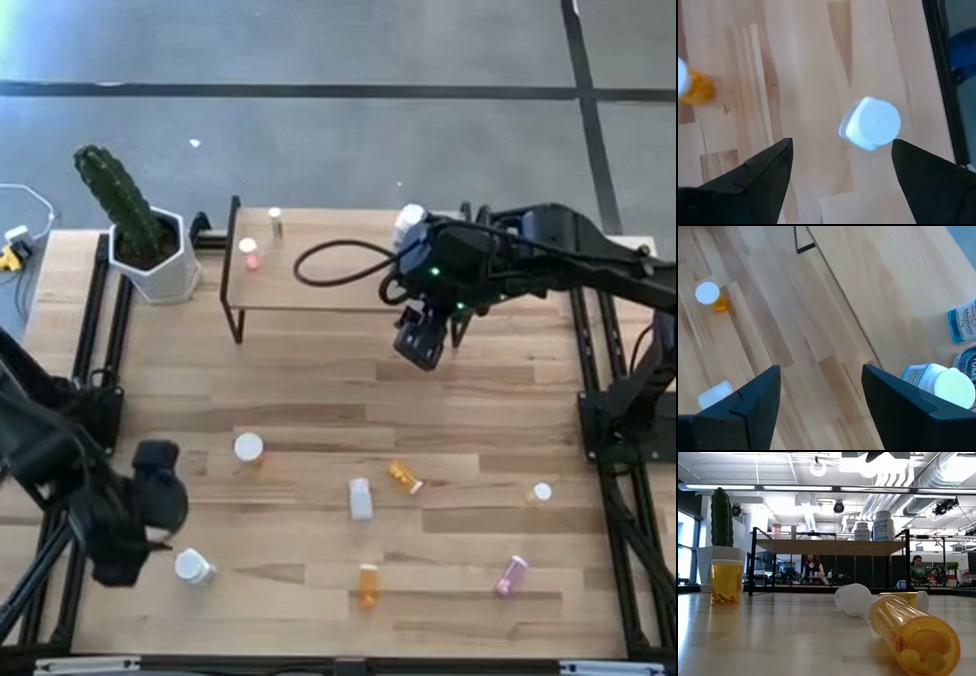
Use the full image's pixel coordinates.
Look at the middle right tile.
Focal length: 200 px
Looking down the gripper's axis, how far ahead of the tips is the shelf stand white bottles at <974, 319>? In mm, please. 134 mm.
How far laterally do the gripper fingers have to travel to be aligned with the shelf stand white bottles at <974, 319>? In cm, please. 19.1 cm right.
